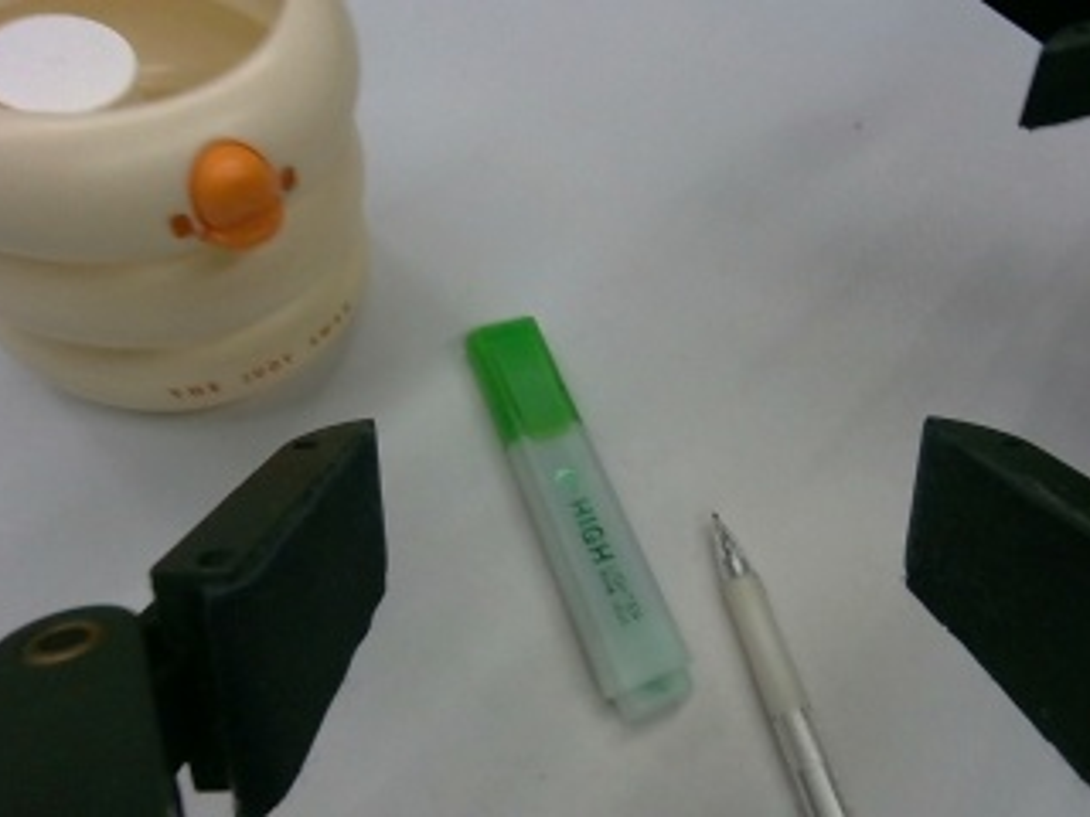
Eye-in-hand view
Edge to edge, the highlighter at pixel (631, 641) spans 2.4 cm.
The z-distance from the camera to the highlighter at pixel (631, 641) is 19.2 cm.
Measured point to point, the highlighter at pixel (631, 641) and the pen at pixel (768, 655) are 4.1 cm apart.
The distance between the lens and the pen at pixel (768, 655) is 20.5 cm.
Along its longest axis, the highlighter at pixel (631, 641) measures 12.0 cm.
